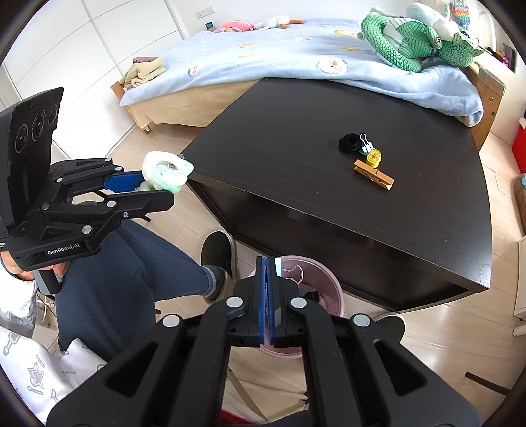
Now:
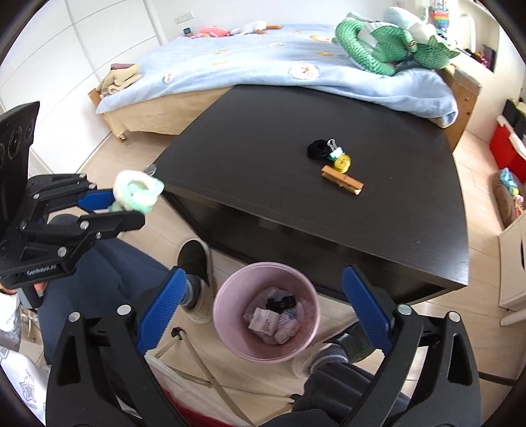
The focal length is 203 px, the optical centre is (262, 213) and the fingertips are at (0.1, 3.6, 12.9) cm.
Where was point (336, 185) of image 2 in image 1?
[368, 179]
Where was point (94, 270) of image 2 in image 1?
[116, 256]
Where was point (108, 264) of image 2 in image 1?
[131, 252]
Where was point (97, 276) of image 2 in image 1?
[119, 263]
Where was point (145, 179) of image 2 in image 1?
[174, 160]
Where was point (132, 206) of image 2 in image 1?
[161, 185]
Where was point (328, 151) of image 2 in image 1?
[360, 145]
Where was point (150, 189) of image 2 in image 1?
[179, 170]
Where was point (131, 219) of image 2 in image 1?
[160, 198]
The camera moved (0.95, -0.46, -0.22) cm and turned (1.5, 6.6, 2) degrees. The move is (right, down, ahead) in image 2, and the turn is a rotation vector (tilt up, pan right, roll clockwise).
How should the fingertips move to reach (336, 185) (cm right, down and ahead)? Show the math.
Match in image 1: (368, 179)
Lens distortion: too large to triangulate
Depth by eye ≈ 27.1 cm
Right of the camera ≈ 10.4 cm
Down from the camera ≈ -3.9 cm
From the fingertips = (right, down, depth) − fingertips = (10.4, -3.9, 27.1) − (0.1, 3.6, 12.9) = (10.3, -7.5, 14.2) cm
Between the fingers? no
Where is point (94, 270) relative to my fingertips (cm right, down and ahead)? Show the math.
Match in image 1: (116, 256)
Lens distortion: too large to triangulate
Depth by eye ≈ 19.3 cm
Right of the camera ≈ -22.5 cm
Down from the camera ≈ 7.6 cm
From the fingertips = (right, down, depth) − fingertips = (-22.5, 7.6, 19.3) − (0.1, 3.6, 12.9) = (-22.6, 4.0, 6.4) cm
Between the fingers? no
